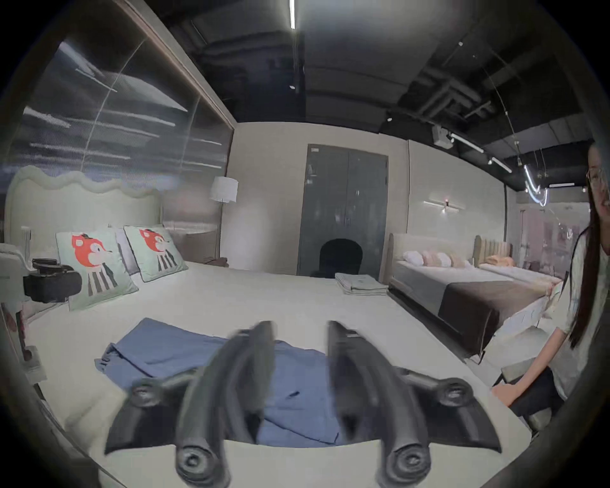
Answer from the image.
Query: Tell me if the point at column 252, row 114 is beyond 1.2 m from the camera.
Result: Yes
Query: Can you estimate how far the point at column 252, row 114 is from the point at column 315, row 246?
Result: Roughly 2.78 m
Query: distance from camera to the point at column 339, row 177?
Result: Roughly 2.84 m
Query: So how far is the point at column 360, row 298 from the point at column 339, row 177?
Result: Roughly 2.36 m
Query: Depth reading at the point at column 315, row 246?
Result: Roughly 2.96 m
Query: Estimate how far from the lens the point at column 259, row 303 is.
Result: Roughly 0.81 m
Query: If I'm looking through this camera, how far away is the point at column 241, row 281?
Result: Roughly 1.10 m
